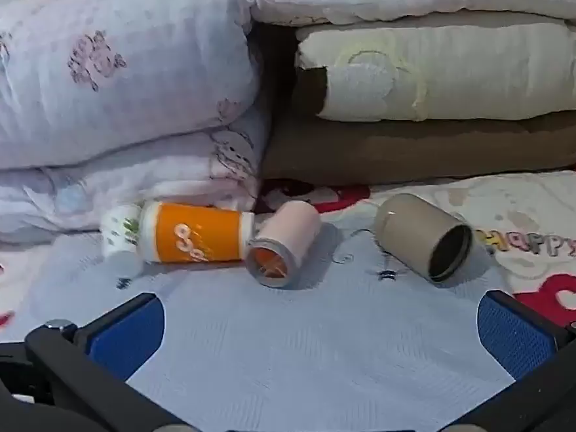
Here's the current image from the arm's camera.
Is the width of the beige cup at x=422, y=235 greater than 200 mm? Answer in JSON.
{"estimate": false}
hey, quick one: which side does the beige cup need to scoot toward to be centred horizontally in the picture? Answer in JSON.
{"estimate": "left"}
